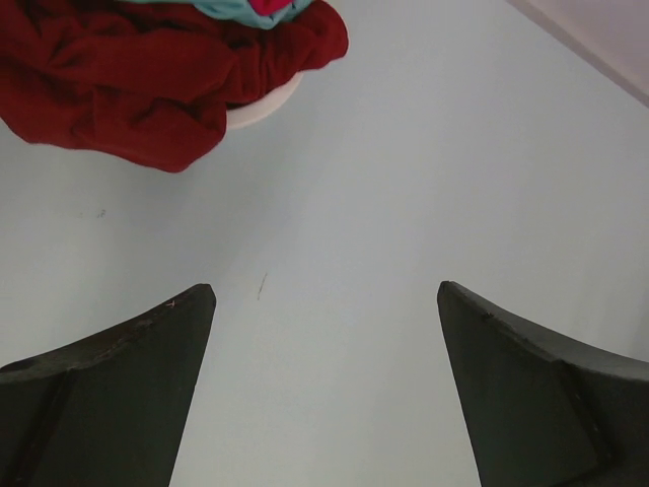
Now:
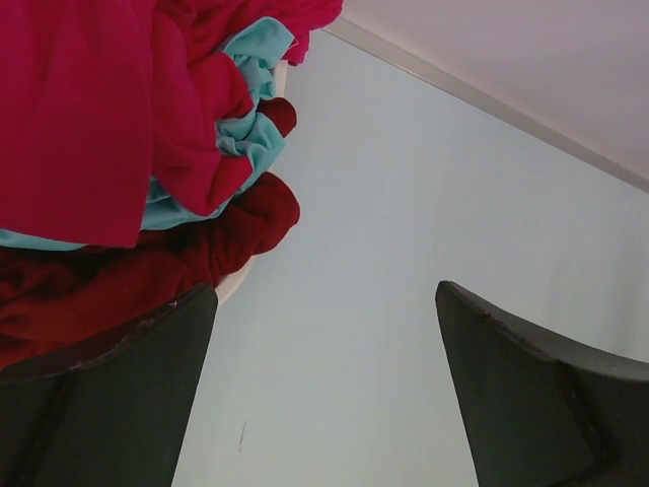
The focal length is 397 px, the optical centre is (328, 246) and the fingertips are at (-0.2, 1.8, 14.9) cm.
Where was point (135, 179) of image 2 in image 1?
out of view
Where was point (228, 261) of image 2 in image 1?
[276, 71]
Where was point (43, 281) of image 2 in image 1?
[109, 25]
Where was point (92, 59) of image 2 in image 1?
out of view
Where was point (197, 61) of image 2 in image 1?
out of view
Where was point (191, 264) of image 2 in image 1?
[241, 57]
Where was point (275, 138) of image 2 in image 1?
out of view
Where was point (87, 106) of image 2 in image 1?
out of view
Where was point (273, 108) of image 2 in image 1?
out of view
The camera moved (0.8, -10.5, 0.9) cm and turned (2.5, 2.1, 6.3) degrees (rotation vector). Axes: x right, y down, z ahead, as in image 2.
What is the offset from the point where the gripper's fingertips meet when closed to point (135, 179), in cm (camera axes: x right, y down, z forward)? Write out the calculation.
In image 1: out of view, so can't triangulate
Depth ≈ 16.8 cm
Right of the camera = (x − centre x) × depth ÷ focal length = (135 − 328) × 16.8 ÷ 397 = -8.2 cm
Down from the camera = (y − centre y) × depth ÷ focal length = (179 − 246) × 16.8 ÷ 397 = -2.8 cm
Offset = (right, down, depth) − fingertips = (-8.2, -2.8, 16.8) − (-0.2, 1.8, 14.9) = (-8.0, -4.6, 1.9) cm
Between the fingers? no
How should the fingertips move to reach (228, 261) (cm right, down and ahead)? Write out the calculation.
In image 1: (276, 71)
Lens distortion: small
Corrected for the turn = (276, 71) rotated by (-2.5, -2.1, -6.3) degrees = (244, 98)
Shift in y = 98 − 261 = -163 px
Pixels from centre = 98 − 246 = -148 px
Depth = (focal length × move down − pixels from centre × move ahead) ÷ shift = (397 × (-10.5) − (-148) × 0.9) ÷ (-163) = (-4168.5 − (-133.2)) ÷ (-163) = -4035.3 ÷ (-163) = 24.8 cm
Right of the camera = (x − centre x) × depth ÷ focal length = (228 − 328) × 24.8 ÷ 397 = -6.2 cm
Down from the camera = (y − centre y) × depth ÷ focal length = (261 − 246) × 24.8 ÷ 397 = 0.9 cm
Offset = (right, down, depth) − fingertips = (-6.2, 0.9, 24.8) − (-0.2, 1.8, 14.9) = (-6.0, -0.9, 9.9) cm
Between the fingers? no
